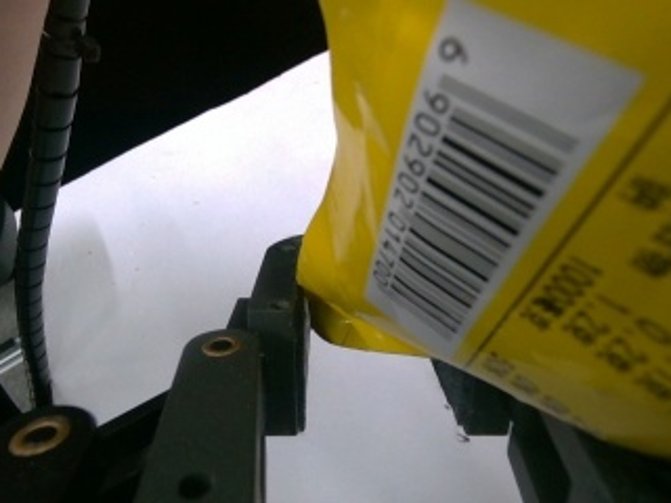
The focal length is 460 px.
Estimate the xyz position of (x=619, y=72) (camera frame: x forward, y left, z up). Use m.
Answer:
(0.034, -0.021, 0.014)

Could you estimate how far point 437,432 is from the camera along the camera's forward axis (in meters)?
0.192

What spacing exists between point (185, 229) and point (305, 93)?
162 mm

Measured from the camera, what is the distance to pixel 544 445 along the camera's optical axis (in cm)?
7.2

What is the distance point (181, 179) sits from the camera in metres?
0.342

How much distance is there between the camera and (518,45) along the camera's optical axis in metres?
0.037

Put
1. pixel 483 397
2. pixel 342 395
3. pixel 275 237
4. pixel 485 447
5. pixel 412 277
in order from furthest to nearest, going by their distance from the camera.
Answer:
pixel 275 237 → pixel 342 395 → pixel 485 447 → pixel 483 397 → pixel 412 277

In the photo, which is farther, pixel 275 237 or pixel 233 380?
pixel 275 237

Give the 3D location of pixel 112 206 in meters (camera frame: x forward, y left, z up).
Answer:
(0.338, 0.167, 0.034)

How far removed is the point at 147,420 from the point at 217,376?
0.013 meters

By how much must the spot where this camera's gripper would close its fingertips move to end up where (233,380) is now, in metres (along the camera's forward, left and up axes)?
(-0.048, 0.022, -0.012)

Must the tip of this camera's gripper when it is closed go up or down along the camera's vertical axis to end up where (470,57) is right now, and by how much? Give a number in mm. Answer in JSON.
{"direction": "up", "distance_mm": 23}

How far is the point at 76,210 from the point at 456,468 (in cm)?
31.6

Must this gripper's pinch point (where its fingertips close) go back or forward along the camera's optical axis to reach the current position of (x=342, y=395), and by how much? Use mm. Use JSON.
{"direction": "forward", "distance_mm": 99}

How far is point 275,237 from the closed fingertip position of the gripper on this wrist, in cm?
17.9

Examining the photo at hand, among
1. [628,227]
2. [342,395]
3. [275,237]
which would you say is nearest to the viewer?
[628,227]

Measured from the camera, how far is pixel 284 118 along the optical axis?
36.6cm

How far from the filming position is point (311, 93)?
38.3 centimetres

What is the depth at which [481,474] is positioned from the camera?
0.587 feet

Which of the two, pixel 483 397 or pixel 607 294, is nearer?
pixel 607 294

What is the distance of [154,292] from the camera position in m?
0.276

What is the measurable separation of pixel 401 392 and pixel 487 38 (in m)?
0.187

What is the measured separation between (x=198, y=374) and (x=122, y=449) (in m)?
0.015

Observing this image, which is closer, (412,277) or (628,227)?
(628,227)

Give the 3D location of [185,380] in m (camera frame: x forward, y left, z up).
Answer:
(0.065, 0.021, -0.018)

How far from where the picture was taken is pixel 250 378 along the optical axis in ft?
0.215

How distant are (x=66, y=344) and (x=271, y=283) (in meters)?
0.231
